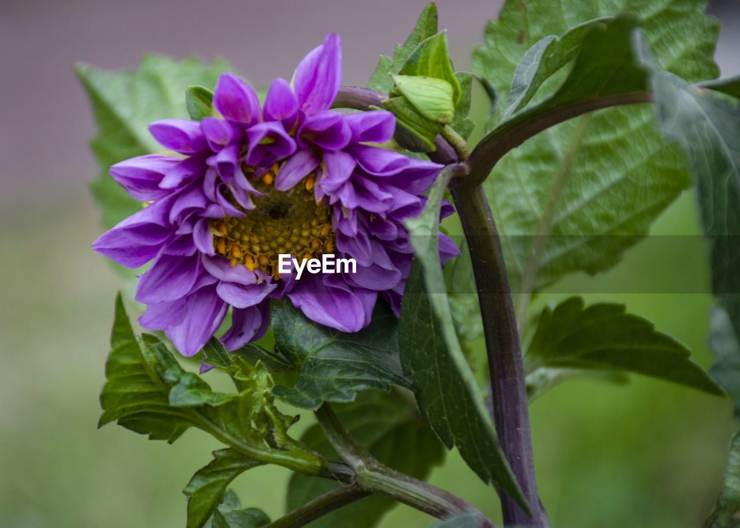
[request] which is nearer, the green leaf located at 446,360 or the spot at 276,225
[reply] the green leaf located at 446,360
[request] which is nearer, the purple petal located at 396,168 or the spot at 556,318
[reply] the purple petal located at 396,168
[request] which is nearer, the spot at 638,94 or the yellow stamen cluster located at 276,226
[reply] the spot at 638,94
